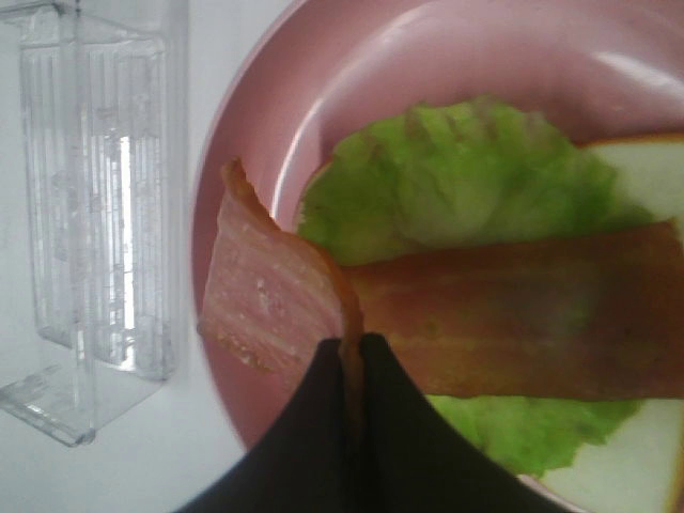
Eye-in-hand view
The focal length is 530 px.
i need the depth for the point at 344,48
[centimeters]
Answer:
19cm
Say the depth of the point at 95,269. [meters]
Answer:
0.30m
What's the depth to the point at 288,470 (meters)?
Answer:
0.07m
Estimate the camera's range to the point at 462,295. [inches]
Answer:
6in
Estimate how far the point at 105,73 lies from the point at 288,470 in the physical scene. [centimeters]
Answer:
25cm
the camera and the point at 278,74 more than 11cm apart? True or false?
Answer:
true
